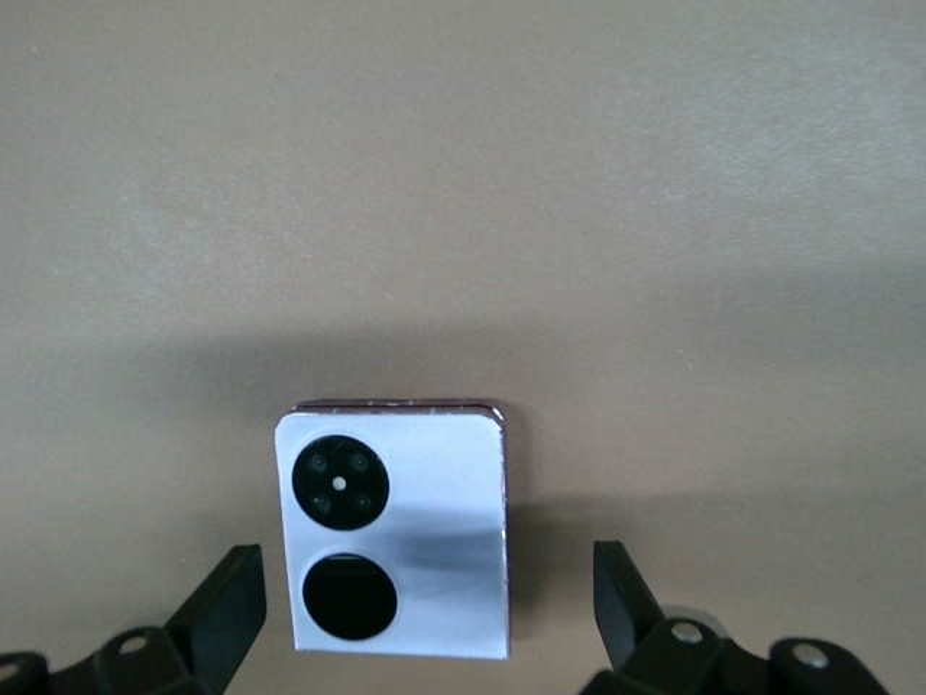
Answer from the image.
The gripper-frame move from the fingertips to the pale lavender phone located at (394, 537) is one centimetre left, zero centimetres up and zero centimetres forward.
